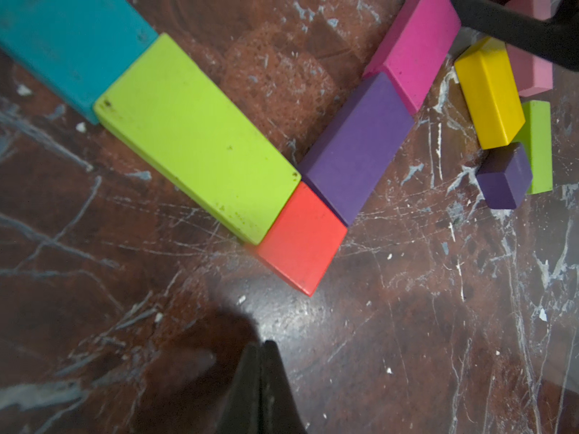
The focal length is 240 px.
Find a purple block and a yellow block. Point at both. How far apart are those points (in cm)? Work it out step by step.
Purple block: pixel (346, 161), depth ≈ 9.8 cm
Yellow block: pixel (484, 67), depth ≈ 14.1 cm
Difference in the image plane ≈ 11.3 cm
Depth difference = 14.1 - 9.8 = 4.3 cm
Distance = sqrt(difference in the image plane^2 + depth difference^2) = sqrt(11.3^2 + 4.3^2) = 12.1 cm
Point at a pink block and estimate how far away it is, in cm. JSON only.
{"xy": [409, 56], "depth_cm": 11.2}
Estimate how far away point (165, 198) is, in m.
0.084
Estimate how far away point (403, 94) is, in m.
0.112
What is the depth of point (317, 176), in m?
0.092
